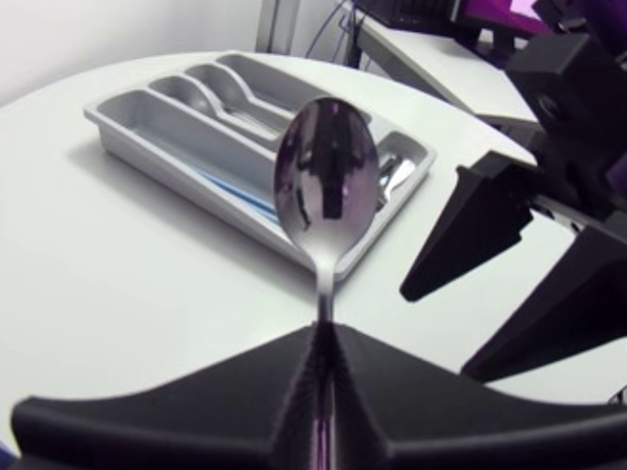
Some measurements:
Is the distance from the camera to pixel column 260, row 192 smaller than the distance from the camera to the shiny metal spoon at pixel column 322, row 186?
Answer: nope
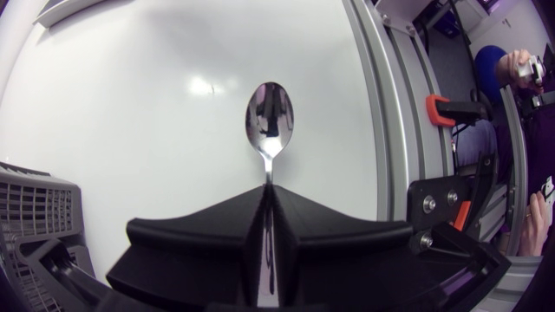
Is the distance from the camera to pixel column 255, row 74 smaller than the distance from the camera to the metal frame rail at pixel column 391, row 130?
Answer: nope
